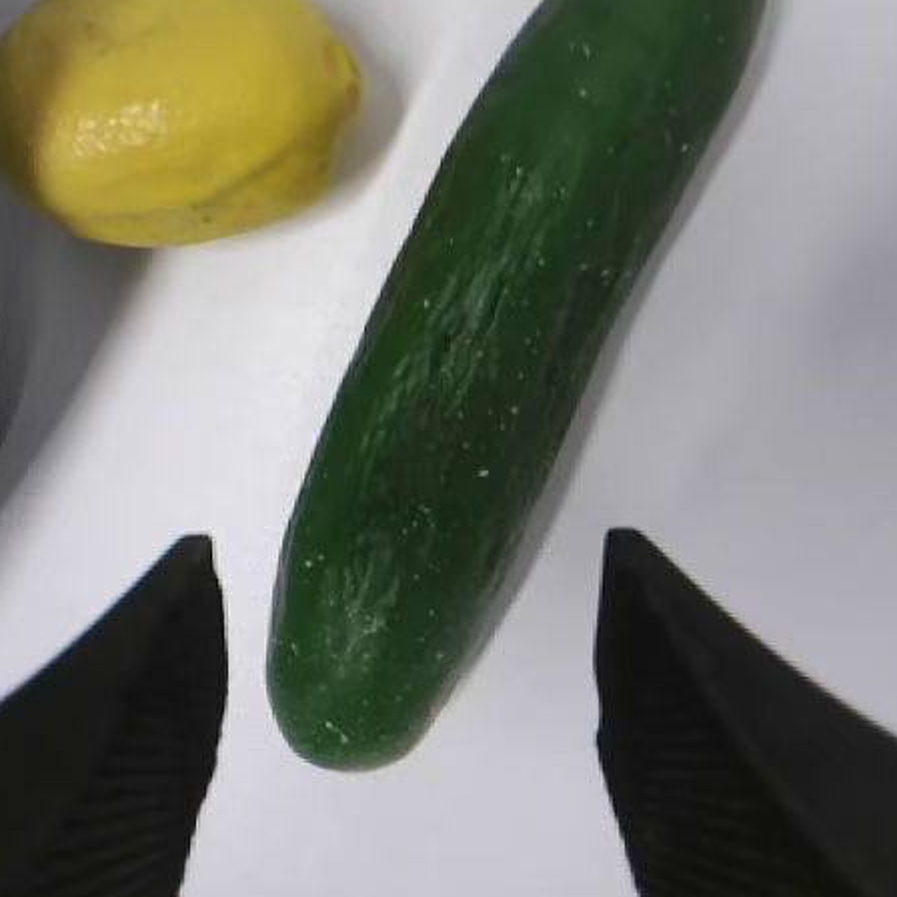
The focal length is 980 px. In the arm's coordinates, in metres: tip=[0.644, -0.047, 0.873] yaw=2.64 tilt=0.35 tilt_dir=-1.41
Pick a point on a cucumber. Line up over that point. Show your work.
Cucumber: at (557, 189)
Going straight down, the gripper lands at: (462, 497)
Offset right in the picture ≈ 0.015 m
Offset up in the picture ≈ 0.052 m
Picture right, in the arm's axes = (cos(yaw), sin(yaw)) = (cos(2.64), sin(2.64)) = (-0.877, 0.481)
Picture up, in the arm's axes = (-sin(yaw), cos(yaw)) = (-0.481, -0.877)
Move = offset right × picture right + offset up × picture up = 0.015 × (-0.877, 0.481) + 0.052 × (-0.481, -0.877) = (-0.038, -0.038) m
Goal = tip + move = (0.644, -0.047) + (-0.038, -0.038) = (0.606, -0.085) m
Distance to move = √((-0.038)² + (-0.038)²) = 0.054 m
Lined up already (within 0.02 m)? 0.054 ≥ 0.02, so no
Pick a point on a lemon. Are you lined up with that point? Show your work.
Lemon: at (171, 101)
Going straight down, the gripper lands at: (462, 497)
Offset right in the picture ≈ -0.053 m
Offset up in the picture ≈ 0.068 m
Picture right, in the arm's axes = (cos(yaw), sin(yaw)) = (cos(2.64), sin(2.64)) = (-0.877, 0.481)
Picture up, in the arm's axes = (-sin(yaw), cos(yaw)) = (-0.481, -0.877)
Move = offset right × picture right + offset up × picture up = -0.053 × (-0.877, 0.481) + 0.068 × (-0.481, -0.877) = (0.014, -0.085) m
Goal = tip + move = (0.644, -0.047) + (0.014, -0.085) = (0.658, -0.132) m
Distance to move = √(0.014² + (-0.085)²) = 0.086 m
Lined up (within 0.02 m)? 0.086 ≥ 0.02, so no
